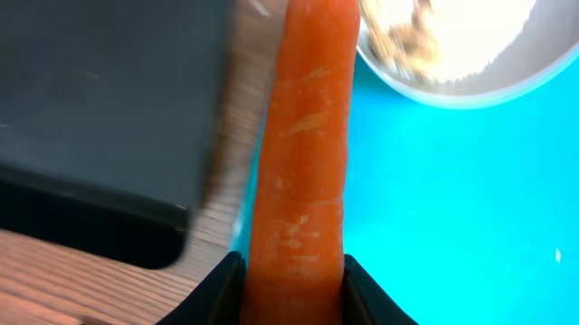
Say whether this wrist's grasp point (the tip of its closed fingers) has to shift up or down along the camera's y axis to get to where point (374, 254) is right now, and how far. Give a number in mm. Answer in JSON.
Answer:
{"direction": "down", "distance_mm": 34}

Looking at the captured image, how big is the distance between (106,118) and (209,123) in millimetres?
73

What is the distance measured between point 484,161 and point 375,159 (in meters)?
0.070

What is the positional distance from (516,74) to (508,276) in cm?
15.3

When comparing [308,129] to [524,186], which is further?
[524,186]

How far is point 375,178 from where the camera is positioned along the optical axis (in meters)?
0.200

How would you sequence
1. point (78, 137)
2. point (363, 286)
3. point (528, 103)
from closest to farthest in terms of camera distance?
point (363, 286) < point (528, 103) < point (78, 137)

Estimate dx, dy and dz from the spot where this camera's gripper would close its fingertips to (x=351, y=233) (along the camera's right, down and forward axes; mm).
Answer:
(45, 17, 118)

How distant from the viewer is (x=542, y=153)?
18.6cm

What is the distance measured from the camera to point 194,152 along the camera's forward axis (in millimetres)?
203

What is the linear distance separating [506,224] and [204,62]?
0.231 metres

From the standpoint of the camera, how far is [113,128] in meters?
0.202

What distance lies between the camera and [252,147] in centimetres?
19.9

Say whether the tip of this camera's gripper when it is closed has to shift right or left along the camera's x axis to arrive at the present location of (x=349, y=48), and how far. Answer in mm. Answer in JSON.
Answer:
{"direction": "right", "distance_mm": 17}

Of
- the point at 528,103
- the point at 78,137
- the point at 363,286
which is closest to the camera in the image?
the point at 363,286

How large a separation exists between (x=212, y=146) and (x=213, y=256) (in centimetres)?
8.9

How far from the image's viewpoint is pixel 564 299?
0.710 ft

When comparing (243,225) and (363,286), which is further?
(243,225)

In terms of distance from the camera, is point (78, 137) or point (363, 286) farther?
point (78, 137)

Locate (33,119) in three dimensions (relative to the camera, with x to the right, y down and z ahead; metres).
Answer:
(-0.180, -0.031, 0.204)

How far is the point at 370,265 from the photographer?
8.69 inches

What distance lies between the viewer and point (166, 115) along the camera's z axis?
19.7 centimetres

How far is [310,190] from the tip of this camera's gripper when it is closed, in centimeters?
3.4

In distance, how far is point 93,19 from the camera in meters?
0.182

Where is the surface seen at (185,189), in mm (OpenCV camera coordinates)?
(-76, 19, 212)

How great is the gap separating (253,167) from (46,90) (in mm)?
150

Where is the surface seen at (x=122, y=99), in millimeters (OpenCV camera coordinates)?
(-113, -43, 196)
